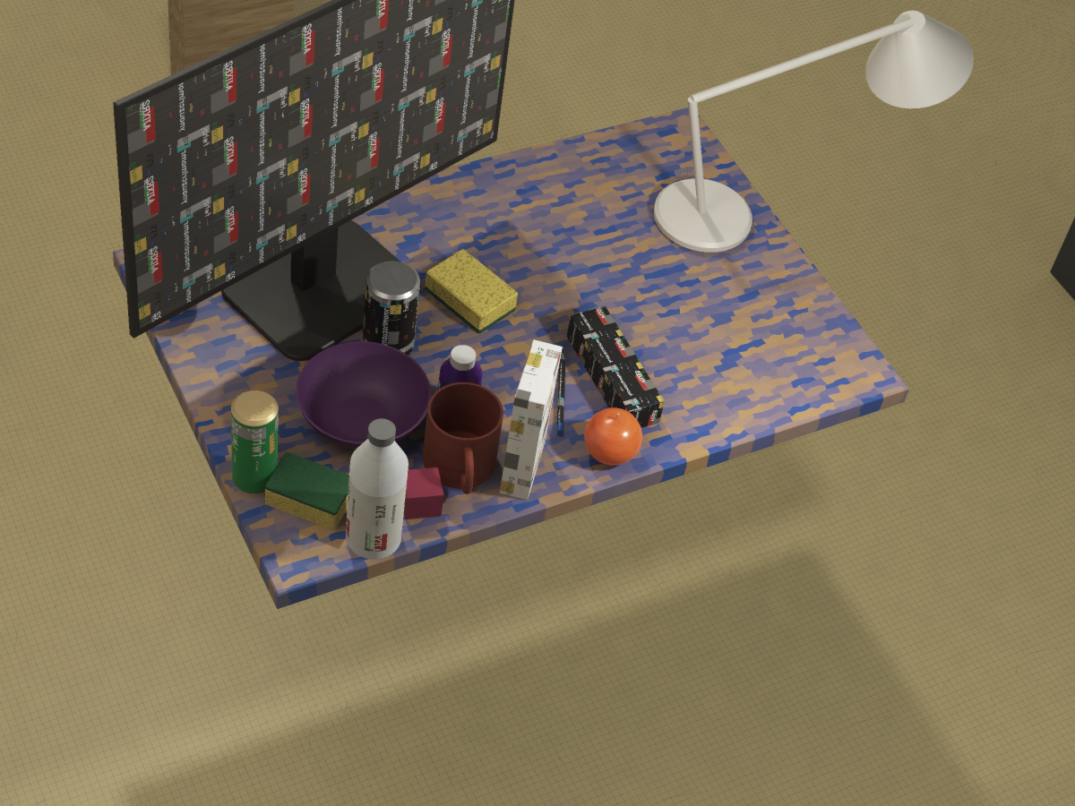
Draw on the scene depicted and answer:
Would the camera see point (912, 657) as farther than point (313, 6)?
No

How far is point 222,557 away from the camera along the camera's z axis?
3.160m

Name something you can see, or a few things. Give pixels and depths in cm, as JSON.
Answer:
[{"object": "monitor", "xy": [299, 159], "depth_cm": 227.9}, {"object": "box", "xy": [530, 419], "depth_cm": 220.3}]

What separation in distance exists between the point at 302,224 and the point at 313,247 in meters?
0.072

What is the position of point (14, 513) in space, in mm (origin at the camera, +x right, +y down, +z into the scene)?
(-859, 182, 3171)

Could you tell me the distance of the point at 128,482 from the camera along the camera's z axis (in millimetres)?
3238

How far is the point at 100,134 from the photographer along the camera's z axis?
377.4 cm

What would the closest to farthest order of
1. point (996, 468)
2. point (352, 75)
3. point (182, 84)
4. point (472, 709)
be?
point (182, 84), point (352, 75), point (472, 709), point (996, 468)

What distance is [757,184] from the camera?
3896 mm

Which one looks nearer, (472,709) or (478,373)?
(478,373)

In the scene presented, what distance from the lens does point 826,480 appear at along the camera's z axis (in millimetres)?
3412

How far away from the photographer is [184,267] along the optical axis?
7.383 feet

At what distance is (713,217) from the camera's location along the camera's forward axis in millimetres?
2645

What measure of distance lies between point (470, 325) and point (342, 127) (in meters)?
0.327

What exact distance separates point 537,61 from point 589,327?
5.692ft

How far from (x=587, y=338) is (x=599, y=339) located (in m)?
0.016

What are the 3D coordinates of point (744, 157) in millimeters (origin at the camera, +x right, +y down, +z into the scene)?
(424, -503, 3945)

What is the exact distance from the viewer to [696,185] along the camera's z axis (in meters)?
2.601
